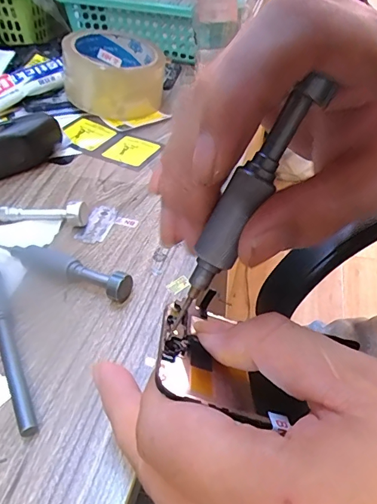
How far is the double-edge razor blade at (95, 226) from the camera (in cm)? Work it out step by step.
Edges: (111, 206), (85, 243)
Actual span: about 3.3 cm
Apparent span = sqrt((111 - 85)^2 + (243 - 206)^2) = 45 px
Focal length: about 420 px
Depth = focal length * actual span / apparent span = 420 * 3.3 / 45 = 30.8 cm
